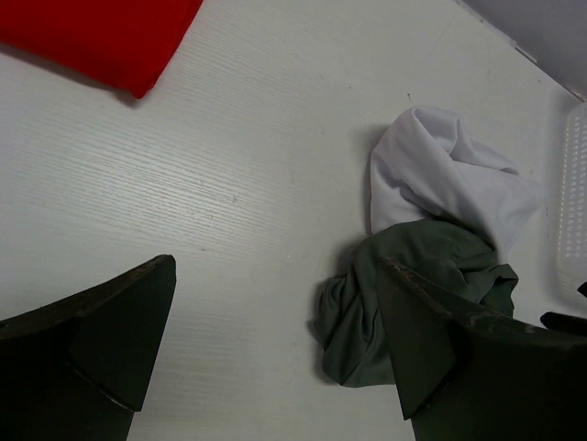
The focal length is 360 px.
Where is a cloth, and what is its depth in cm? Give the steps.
Pixel: (431, 170)
Endpoints: (371, 162), (541, 202)
Apparent size = √((541 - 371)² + (202 - 162)²) = 175 px
Physical size ≈ 17.9 cm
Depth = focal length × physical size / apparent size = 360 × 17.9 / 175 = 36.8 cm
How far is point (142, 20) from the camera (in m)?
0.263
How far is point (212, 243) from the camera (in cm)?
30.9
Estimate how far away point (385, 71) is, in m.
0.416
